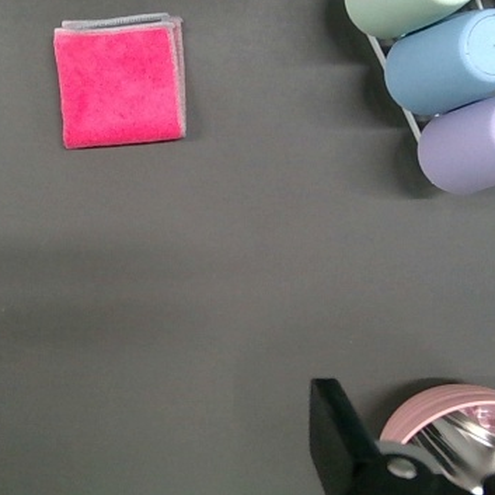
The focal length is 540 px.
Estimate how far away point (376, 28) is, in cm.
45.6
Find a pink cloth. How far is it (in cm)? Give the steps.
Pixel: (121, 75)
Edge pixels: (60, 86), (183, 77)
Size in pixels = √((183 - 60)² + (86 - 77)²) = 123 px
Actual size ≈ 12.0 cm
Depth = focal length · actual size / size in pixels = 540 · 12.0 / 123 = 52.7 cm
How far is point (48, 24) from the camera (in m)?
0.533
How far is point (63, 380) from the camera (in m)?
0.609
